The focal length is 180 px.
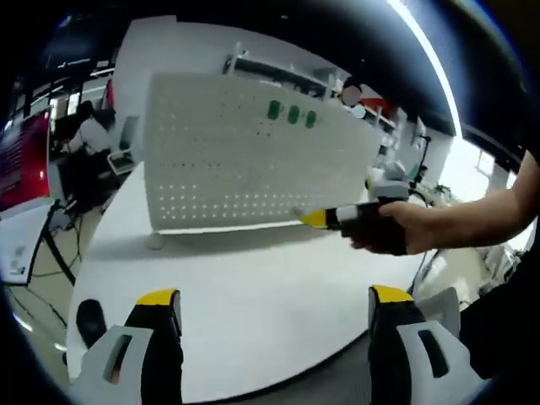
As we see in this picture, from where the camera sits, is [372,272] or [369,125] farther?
[369,125]

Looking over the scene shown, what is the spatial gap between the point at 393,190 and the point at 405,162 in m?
5.315

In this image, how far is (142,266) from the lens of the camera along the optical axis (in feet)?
0.948

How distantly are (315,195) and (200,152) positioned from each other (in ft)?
1.162

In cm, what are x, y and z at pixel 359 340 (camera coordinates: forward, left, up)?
(24.4, -16.8, -25.9)

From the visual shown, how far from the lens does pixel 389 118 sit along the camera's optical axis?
3.491 metres

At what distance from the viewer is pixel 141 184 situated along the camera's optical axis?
579 mm

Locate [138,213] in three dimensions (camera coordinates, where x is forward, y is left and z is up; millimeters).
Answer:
(428, 401, -23)

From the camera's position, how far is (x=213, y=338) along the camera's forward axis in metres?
0.214

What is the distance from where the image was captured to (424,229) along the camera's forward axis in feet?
0.590

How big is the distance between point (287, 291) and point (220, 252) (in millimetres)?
174

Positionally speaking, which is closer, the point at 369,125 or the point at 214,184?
the point at 214,184

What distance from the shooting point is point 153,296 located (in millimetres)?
81

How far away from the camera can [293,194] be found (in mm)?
502

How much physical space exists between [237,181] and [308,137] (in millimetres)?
209

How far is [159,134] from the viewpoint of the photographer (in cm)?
28.1

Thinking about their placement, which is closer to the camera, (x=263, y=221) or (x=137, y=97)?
(x=263, y=221)
